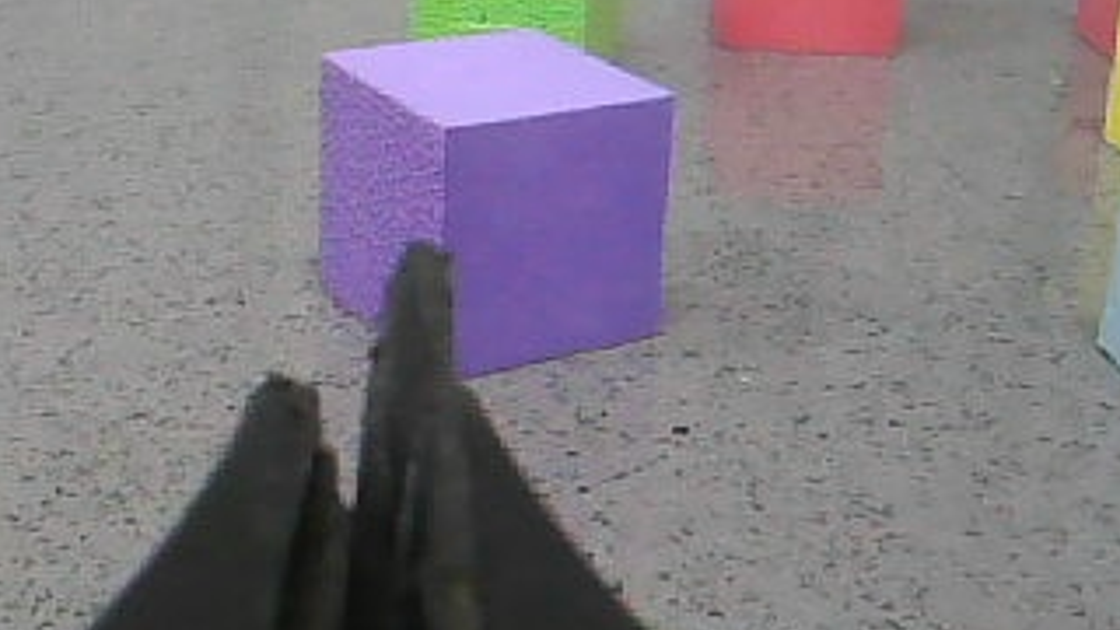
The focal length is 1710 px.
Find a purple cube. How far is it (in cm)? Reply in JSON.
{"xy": [512, 152], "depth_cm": 36.5}
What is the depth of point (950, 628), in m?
0.29
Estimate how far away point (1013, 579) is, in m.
0.31
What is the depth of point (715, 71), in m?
0.61
